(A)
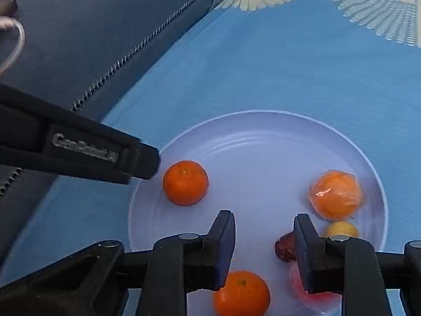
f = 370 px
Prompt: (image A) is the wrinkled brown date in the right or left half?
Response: right

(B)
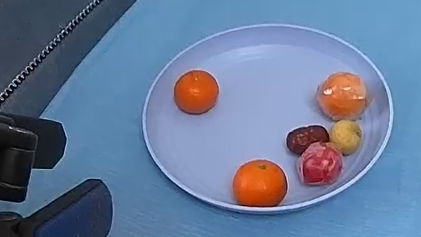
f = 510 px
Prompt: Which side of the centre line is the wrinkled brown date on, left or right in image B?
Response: right

